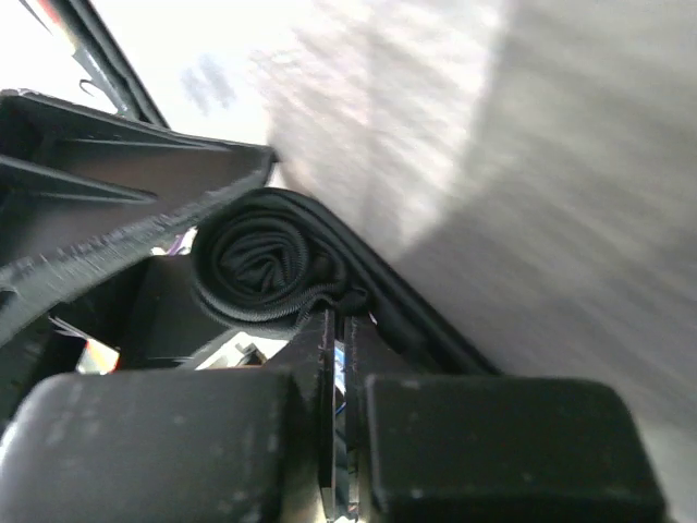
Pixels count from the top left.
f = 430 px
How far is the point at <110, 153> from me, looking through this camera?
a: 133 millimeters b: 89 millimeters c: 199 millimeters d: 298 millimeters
a: 133 millimeters
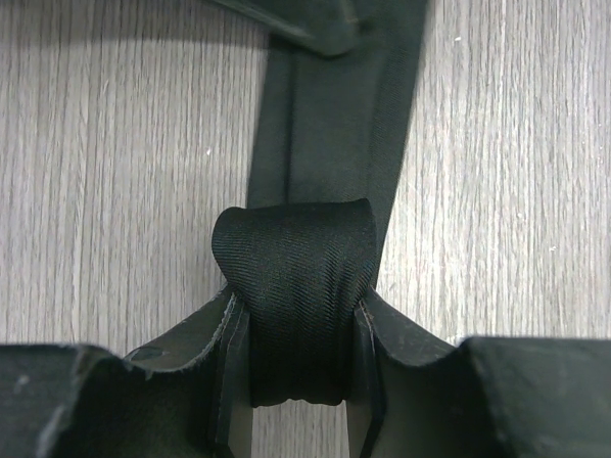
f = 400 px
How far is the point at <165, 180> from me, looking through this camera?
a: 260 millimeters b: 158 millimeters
b: 158 millimeters
